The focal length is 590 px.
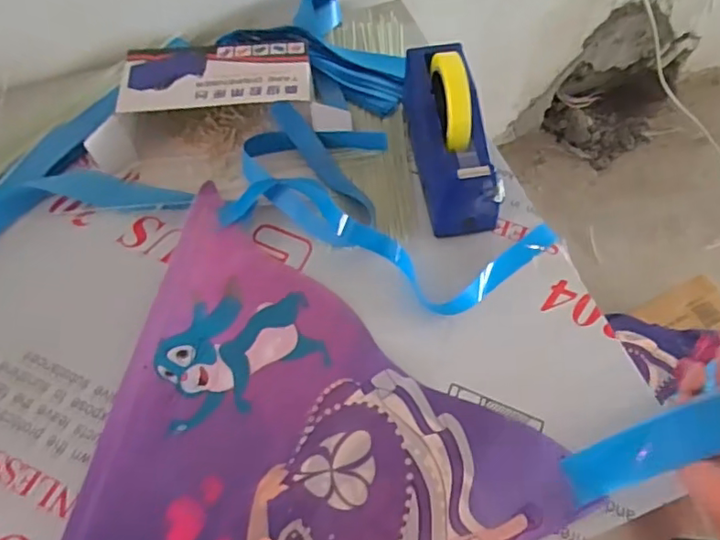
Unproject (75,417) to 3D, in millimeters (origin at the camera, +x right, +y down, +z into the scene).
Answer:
(-259, 135, 558)

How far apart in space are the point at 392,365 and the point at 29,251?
409mm

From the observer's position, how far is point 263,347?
0.588m

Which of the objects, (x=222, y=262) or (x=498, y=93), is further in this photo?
(x=498, y=93)

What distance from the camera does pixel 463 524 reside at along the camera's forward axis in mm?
490

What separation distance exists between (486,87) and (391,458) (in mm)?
773

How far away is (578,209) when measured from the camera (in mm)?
1170

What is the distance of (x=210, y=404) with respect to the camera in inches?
22.04

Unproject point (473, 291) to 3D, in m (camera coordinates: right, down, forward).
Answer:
(0.116, 0.022, 0.595)

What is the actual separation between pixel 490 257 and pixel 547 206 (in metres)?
0.614

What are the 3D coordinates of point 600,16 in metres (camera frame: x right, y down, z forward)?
(0.449, -0.473, 1.075)

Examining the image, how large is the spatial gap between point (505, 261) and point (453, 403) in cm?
16.3

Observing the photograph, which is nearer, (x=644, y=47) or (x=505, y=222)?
(x=505, y=222)

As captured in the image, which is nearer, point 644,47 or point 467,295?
point 467,295

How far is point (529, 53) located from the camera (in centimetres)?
107.4

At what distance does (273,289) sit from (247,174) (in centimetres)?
14.4

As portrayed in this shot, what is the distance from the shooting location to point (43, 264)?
65.1 cm

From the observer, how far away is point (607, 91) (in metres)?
1.380

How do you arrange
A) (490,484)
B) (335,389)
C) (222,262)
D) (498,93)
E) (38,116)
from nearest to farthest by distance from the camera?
(490,484) → (335,389) → (222,262) → (38,116) → (498,93)

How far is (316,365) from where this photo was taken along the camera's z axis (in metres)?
0.577

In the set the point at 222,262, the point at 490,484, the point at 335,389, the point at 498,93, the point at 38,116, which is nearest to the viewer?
the point at 490,484

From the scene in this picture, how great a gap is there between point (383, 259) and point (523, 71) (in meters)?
0.669

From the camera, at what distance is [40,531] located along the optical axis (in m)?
0.513
